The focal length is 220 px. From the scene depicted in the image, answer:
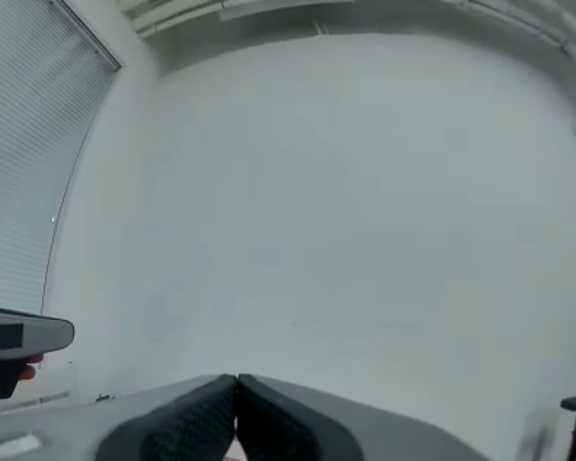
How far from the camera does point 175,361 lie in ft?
2.00

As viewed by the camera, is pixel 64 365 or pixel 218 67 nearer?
pixel 64 365

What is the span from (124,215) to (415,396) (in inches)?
52.36

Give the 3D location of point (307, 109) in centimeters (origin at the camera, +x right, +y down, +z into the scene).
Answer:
(9.7, -51.5, 91.9)

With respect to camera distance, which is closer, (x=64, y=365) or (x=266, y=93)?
(x=64, y=365)

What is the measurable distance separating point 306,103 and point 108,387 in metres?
1.51

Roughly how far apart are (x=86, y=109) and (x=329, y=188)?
1096mm

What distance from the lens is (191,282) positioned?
709mm

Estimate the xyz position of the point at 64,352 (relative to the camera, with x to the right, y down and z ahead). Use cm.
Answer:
(-78.9, 41.9, 44.9)

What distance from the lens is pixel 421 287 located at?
2.082 ft

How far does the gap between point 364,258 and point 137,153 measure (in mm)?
1167

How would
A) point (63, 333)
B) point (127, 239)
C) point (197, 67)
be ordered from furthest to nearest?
point (197, 67) > point (127, 239) > point (63, 333)

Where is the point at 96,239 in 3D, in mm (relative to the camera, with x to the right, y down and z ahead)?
(-781, 7, 694)

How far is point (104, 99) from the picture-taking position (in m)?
0.78

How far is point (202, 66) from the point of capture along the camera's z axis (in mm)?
1175

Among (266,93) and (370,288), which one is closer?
(370,288)

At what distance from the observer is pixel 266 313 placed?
2.127 ft

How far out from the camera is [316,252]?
703mm

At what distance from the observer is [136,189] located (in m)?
0.90

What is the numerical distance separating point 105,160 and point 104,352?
86.7cm

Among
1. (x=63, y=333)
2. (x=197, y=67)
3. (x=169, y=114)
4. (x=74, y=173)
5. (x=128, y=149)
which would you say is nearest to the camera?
(x=63, y=333)

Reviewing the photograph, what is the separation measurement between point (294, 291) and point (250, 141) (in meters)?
0.62

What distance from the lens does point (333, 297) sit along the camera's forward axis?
649 millimetres
